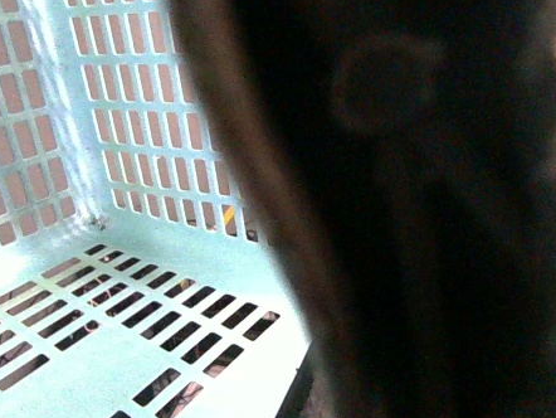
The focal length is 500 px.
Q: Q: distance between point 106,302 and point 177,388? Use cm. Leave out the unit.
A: 6.1
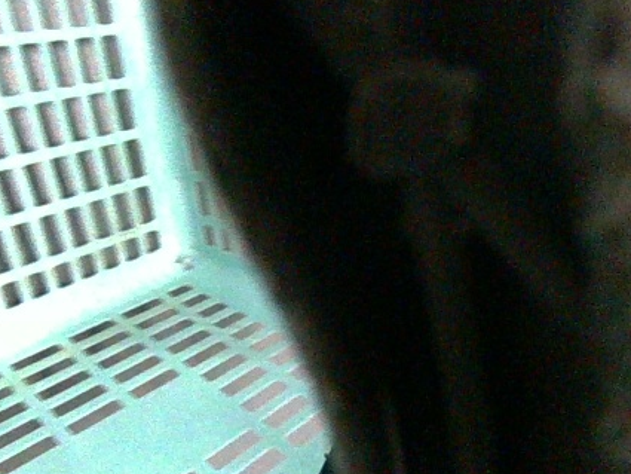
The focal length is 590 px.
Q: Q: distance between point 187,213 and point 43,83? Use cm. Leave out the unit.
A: 10.2
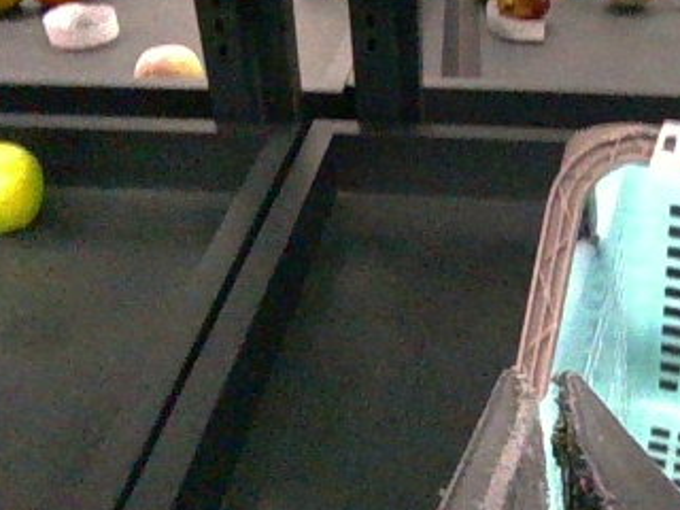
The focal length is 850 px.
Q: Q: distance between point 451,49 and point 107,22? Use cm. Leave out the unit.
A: 51.6
